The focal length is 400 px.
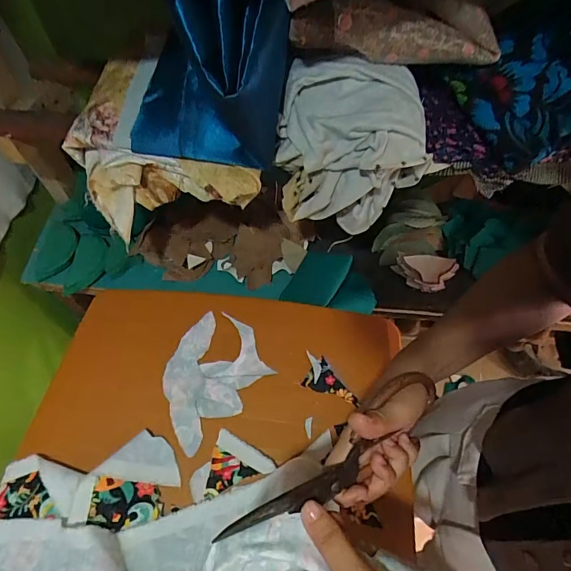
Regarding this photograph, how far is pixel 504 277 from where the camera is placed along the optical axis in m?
0.377

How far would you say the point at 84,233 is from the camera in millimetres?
778

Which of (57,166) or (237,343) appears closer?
(237,343)

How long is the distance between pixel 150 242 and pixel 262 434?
0.419 metres

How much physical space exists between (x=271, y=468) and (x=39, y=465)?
282 mm

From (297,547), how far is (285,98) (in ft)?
1.516

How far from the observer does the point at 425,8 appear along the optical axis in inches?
17.45

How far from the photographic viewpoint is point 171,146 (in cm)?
48.3

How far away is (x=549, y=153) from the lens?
18.13 inches

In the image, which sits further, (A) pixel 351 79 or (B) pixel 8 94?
(B) pixel 8 94

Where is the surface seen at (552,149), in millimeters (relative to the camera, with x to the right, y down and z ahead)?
(308, -157, 459)

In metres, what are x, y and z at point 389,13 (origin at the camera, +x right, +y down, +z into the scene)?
(0.115, -0.302, 0.441)

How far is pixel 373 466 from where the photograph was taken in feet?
1.049

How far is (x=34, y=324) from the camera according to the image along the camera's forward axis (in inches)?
33.43

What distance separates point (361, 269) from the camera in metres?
0.755

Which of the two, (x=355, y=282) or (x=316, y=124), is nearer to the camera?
(x=316, y=124)

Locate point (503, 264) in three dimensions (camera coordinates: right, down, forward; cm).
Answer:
(21.1, -2.1, 38.6)

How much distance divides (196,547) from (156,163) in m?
0.458

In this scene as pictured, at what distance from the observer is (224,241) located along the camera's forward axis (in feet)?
2.516

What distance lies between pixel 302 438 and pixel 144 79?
1.648ft

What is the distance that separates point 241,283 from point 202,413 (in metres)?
0.278
